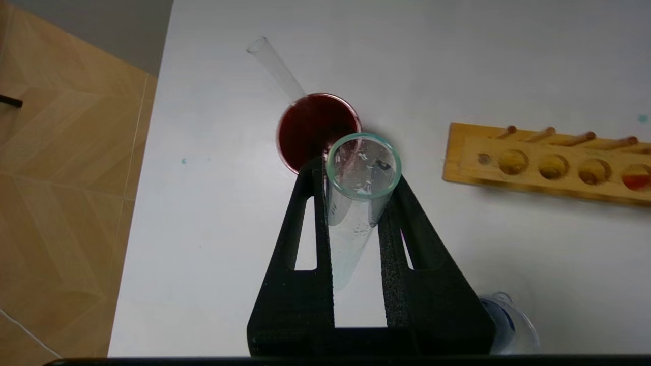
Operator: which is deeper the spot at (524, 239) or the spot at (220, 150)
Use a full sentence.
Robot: Depth comparison of the spot at (524, 239) and the spot at (220, 150): the farther is the spot at (220, 150).
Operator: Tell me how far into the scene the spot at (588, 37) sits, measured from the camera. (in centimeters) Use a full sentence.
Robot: Relative to the camera, the spot at (588, 37) sits at a depth of 35.0 centimetres.
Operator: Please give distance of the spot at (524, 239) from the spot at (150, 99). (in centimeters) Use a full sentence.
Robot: The Euclidean distance from the spot at (524, 239) to the spot at (150, 99) measures 153.6 centimetres.
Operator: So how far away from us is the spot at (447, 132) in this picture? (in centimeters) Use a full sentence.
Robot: The distance between the camera and the spot at (447, 132) comes out to 37.4 centimetres.
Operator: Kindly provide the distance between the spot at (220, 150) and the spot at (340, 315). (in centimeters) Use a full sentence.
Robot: The 3D distance between the spot at (220, 150) and the spot at (340, 315) comes to 25.7 centimetres.
